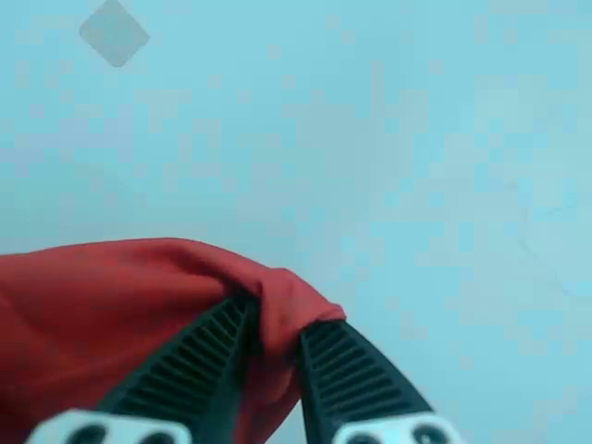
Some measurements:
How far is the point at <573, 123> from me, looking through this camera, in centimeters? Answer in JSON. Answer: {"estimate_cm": 60.0}
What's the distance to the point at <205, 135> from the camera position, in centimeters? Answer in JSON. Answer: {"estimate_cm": 57.6}
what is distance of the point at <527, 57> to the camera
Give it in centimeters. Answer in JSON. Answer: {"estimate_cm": 59.2}
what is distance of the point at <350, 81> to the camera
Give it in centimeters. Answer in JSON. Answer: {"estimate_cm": 58.0}
